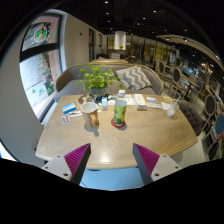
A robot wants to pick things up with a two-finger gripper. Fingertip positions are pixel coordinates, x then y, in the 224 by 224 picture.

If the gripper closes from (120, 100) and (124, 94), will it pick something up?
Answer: Yes

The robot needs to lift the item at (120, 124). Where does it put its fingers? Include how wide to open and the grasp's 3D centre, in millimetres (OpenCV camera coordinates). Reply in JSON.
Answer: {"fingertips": [[115, 97], [126, 96]], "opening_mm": 56, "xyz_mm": [40, -71, 419]}

